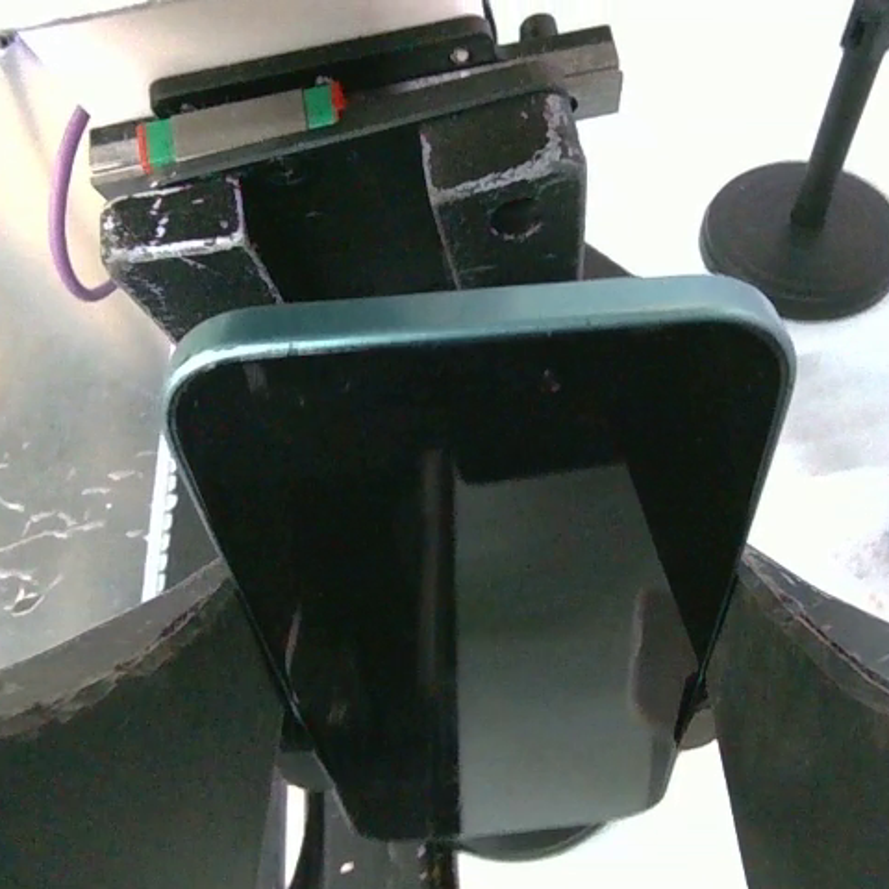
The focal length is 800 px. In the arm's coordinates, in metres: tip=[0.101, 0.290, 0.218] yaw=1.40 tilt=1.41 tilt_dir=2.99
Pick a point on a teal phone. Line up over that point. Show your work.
Teal phone: at (475, 454)
Going straight down, the gripper lands at: (497, 541)
Error right in the picture ≈ 0.002 m
Error up in the picture ≈ -0.013 m (measured parallel to the ground, though from here the point appears above the landing spot)
Picture right, in the arm's axes = (cos(yaw), sin(yaw)) = (cos(1.40), sin(1.40)) = (0.170, 0.985)
Picture up, in the arm's axes = (-sin(yaw), cos(yaw)) = (-0.985, 0.170)
Move = error right * picture right + error up * picture up = 0.002 * (0.170, 0.985) + (-0.013) * (-0.985, 0.170) = (0.013, 0.000) m
Target = tip + move = (0.101, 0.290) + (0.013, 0.000) = (0.114, 0.290) m
Length of the move = sqrt(0.013^2 + 0.000^2) = 0.013 m
Already lined up (within 0.02 m)? 0.013 < 0.02, so yes
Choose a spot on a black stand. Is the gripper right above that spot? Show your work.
Black stand: at (802, 230)
Going straight down, the gripper lands at: (497, 541)
Error right in the picture ≈ 0.151 m
Error up in the picture ≈ 0.267 m
Picture right, in the arm's axes = (cos(yaw), sin(yaw)) = (cos(1.40), sin(1.40)) = (0.170, 0.985)
Picture up, in the arm's axes = (-sin(yaw), cos(yaw)) = (-0.985, 0.170)
Move = error right * picture right + error up * picture up = 0.151 * (0.170, 0.985) + 0.267 * (-0.985, 0.170) = (-0.237, 0.194) m
Target = tip + move = (0.101, 0.290) + (-0.237, 0.194) = (-0.136, 0.484) m
Length of the move = sqrt((-0.237)^2 + 0.194^2) = 0.306 m
Lined up (within 0.02 m)? 0.306 >= 0.02, so no
